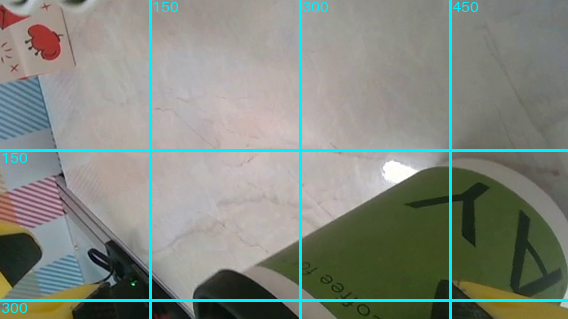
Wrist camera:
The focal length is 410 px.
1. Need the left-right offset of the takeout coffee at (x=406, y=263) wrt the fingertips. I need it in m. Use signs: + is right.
+0.035
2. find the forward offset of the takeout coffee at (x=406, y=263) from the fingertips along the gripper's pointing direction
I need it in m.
0.013
